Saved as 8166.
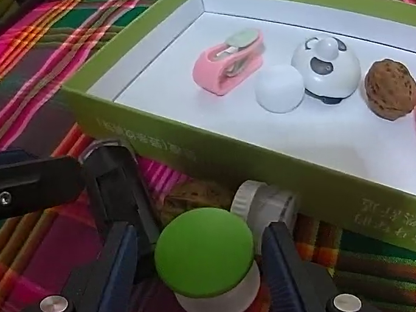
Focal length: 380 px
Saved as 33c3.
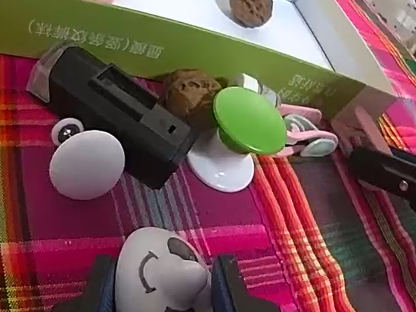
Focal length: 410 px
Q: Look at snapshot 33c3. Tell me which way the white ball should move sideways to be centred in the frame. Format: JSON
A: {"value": "right"}
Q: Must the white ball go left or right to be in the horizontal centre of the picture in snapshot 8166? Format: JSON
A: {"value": "left"}
